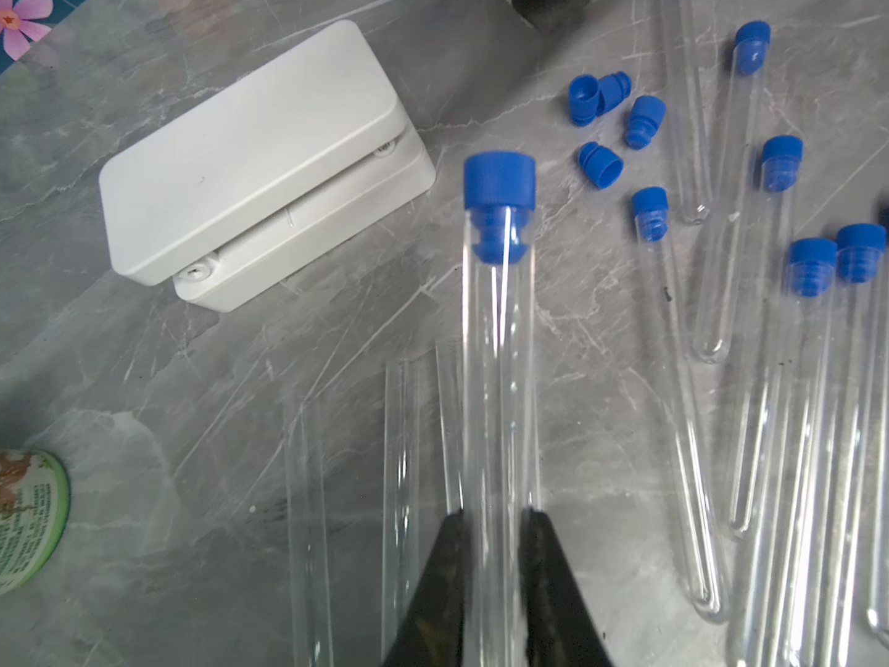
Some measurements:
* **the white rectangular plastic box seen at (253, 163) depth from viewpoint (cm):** 17.9
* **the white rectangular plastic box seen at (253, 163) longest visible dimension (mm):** 139
